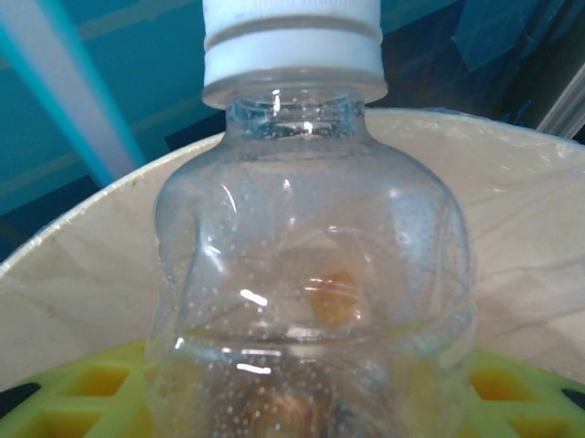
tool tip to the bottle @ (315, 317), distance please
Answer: 3.7cm
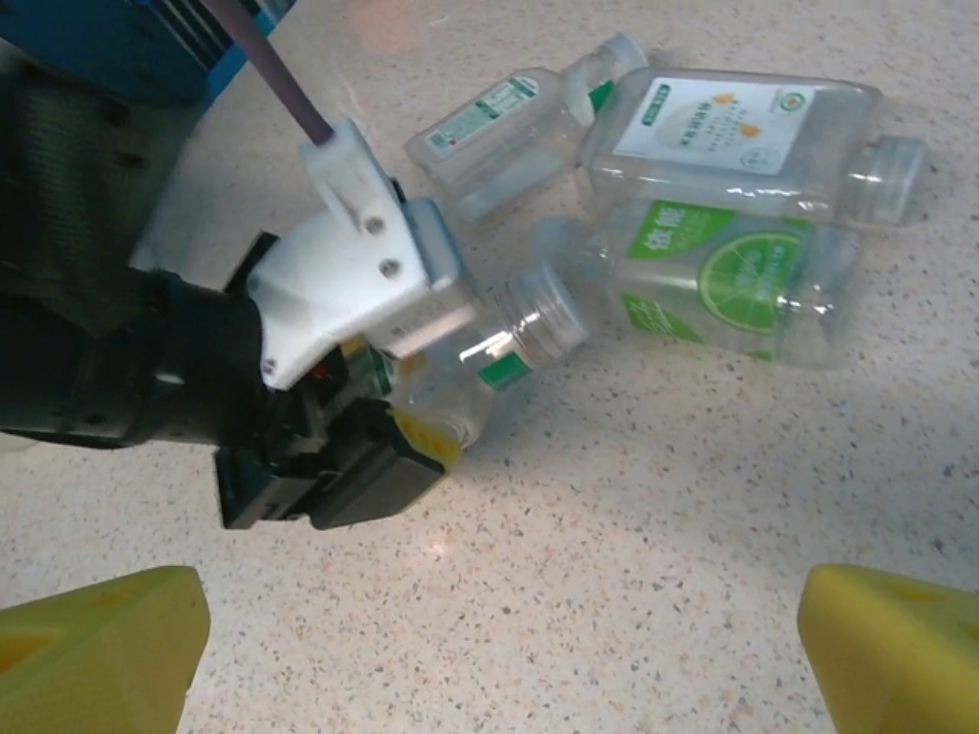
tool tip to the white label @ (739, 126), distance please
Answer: 29.3cm
